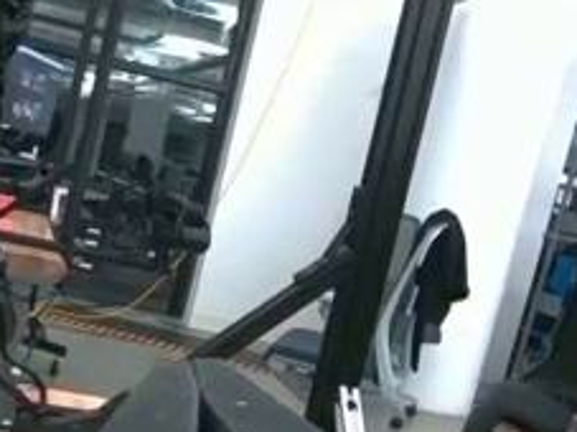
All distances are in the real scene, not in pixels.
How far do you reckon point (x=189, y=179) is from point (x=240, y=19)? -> ~0.77 m
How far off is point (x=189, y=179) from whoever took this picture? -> ~3.79 m
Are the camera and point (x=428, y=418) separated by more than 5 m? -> No
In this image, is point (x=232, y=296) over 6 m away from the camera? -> No
